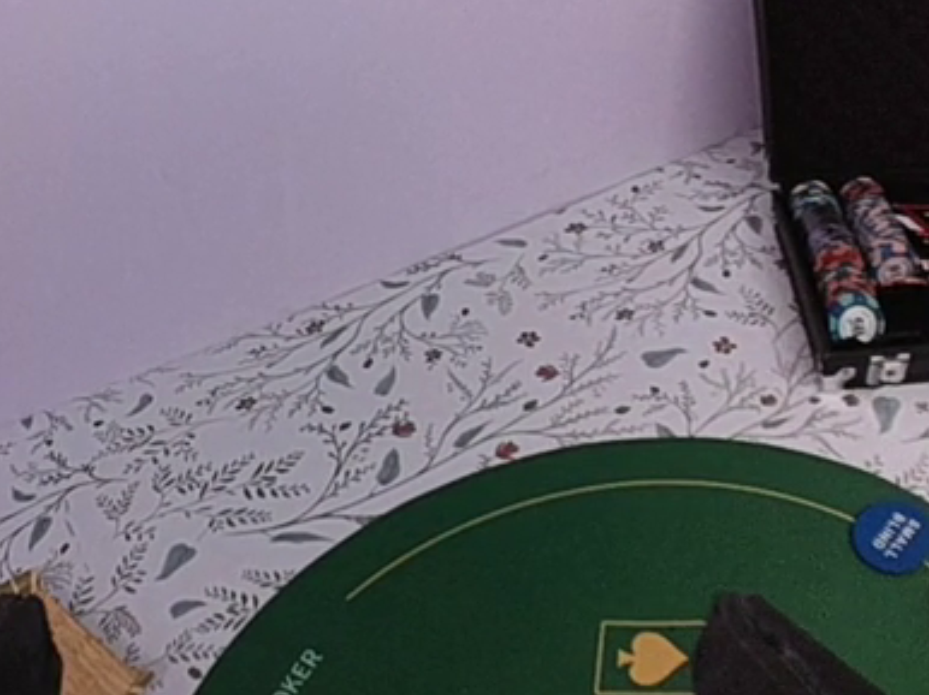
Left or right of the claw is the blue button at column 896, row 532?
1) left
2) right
2

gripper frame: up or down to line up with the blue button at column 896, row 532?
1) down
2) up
1

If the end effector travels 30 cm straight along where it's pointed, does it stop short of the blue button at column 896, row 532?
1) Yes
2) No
2

